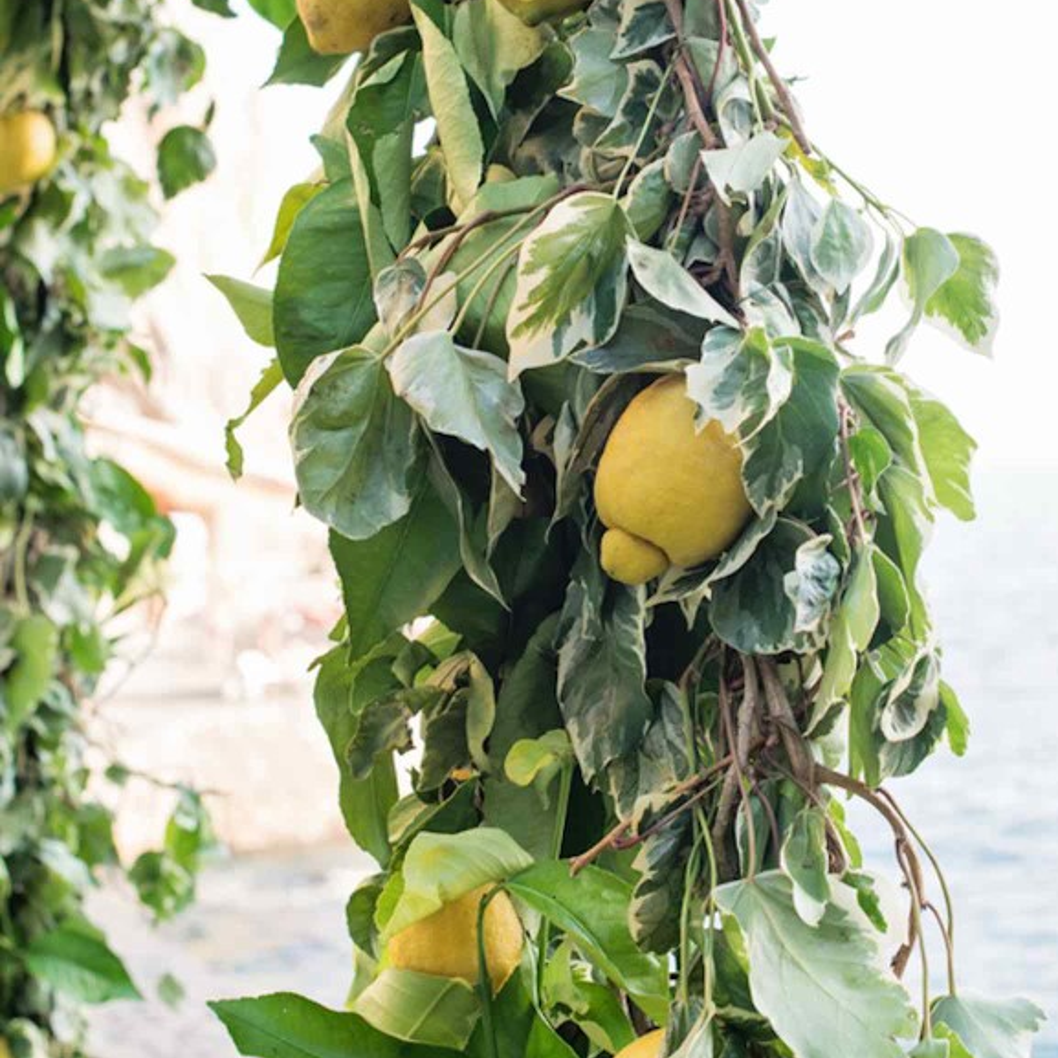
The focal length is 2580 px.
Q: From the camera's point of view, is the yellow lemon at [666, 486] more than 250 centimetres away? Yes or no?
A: no
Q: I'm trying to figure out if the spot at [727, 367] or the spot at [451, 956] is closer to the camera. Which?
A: the spot at [727, 367]
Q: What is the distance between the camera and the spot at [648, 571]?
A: 111.3 centimetres
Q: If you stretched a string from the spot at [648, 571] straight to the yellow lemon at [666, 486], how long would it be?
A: 4.3 centimetres
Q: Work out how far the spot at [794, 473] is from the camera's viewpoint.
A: 107.4 centimetres
